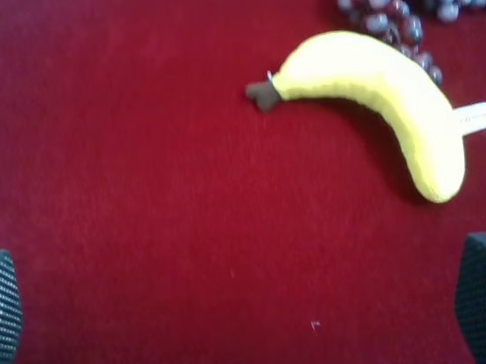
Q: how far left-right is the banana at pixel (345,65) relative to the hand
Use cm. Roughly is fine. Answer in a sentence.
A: To line the gripper up with the banana, it needs to move 10 cm right.
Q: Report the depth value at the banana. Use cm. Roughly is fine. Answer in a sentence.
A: The depth of the banana is 42 cm.
